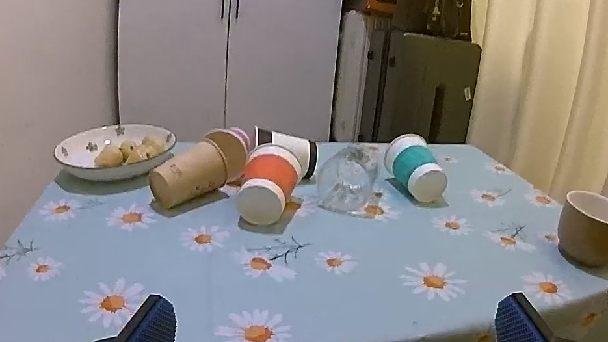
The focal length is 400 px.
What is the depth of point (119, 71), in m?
1.552
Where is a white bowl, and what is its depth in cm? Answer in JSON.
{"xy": [116, 151], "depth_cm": 53.5}
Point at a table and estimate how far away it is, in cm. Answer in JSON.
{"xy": [311, 298], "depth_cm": 35.0}
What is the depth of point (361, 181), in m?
0.552
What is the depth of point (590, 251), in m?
0.414
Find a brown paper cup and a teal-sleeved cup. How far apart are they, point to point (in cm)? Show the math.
Brown paper cup: at (190, 178), depth ≈ 46.7 cm
Teal-sleeved cup: at (415, 168), depth ≈ 55.1 cm
Offset across the image ≈ 28.6 cm
Depth offset = 55.1 - 46.7 = 8.4 cm
Straight-line distance = √(offset across the image² + depth offset²) = √(28.6² + 8.4²) = 29.8 cm
